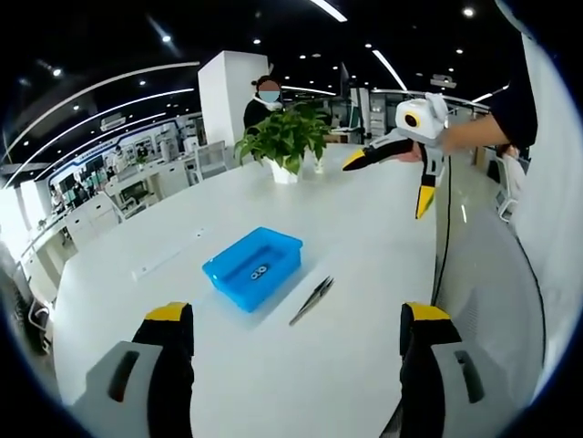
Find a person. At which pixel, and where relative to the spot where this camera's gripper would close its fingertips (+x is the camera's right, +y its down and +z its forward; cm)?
(264, 105), offset (-25.7, -101.2, 127.6)

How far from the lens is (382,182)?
0.743 metres

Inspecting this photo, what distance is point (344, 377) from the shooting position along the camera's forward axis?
7.02 inches

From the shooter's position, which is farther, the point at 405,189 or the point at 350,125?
the point at 350,125

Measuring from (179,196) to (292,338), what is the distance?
36.75 inches

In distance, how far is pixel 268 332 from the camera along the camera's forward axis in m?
0.254

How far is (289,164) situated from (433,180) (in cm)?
53.7

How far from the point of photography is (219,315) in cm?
28.3

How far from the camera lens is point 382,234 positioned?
0.439 meters

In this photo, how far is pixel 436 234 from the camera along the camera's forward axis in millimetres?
403

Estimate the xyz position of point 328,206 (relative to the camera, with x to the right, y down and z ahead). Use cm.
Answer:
(10.4, -4.0, 59.4)

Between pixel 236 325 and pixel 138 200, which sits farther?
pixel 138 200

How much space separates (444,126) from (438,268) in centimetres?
28.4

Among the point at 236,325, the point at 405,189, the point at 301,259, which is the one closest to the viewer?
the point at 236,325

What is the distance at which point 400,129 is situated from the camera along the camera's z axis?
259 millimetres

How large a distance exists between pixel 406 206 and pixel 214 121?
11.547 feet

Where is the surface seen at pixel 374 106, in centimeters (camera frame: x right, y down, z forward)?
(243.8, -345.3, 476.7)

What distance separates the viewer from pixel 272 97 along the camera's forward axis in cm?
140.6

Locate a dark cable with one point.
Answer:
(446, 237)
